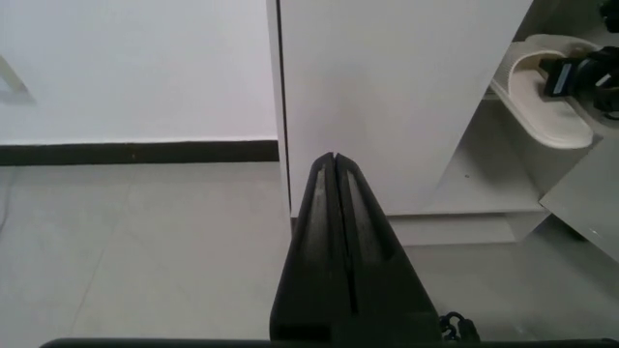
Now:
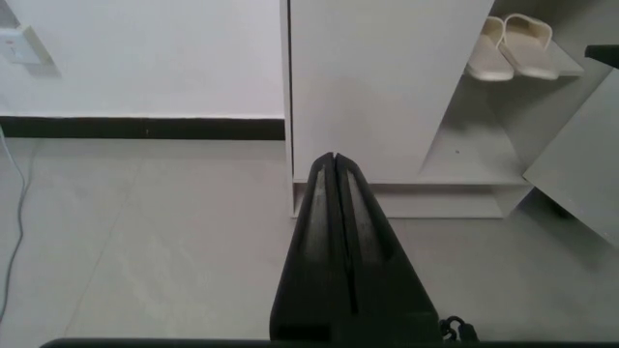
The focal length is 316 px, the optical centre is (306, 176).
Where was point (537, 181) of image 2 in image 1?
[553, 206]
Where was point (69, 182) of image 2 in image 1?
[49, 215]
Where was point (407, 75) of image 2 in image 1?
[417, 110]
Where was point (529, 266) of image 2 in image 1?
[547, 297]
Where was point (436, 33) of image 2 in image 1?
[451, 65]
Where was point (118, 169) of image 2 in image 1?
[103, 199]
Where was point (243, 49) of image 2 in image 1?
[232, 70]
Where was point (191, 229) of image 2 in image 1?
[182, 266]
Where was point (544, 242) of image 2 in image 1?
[561, 269]
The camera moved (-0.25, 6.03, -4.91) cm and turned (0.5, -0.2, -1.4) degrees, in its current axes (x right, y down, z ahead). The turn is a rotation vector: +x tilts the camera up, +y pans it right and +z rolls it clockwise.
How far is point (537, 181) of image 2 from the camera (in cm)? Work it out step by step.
Match in image 1: (553, 206)
Lens distortion: too large to triangulate
Depth by eye ~ 54.6 cm
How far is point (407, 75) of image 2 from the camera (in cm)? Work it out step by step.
Match in image 1: (417, 110)
Lens distortion: small
Corrected for the turn = (417, 110) rotated by (-0.5, 0.2, 1.4) degrees = (420, 116)
Parallax in y = 116 - 75 = 41 px
Pixels from centre = 116 - 176 = -60 px
Depth = (focal length * move down - pixels from centre * move ahead) / parallax = (316 * 6.03 - (-60) * (-4.91)) / 41 = (1905.48 - 294.6) / 41 = 1610.88 / 41 = 39.3 cm
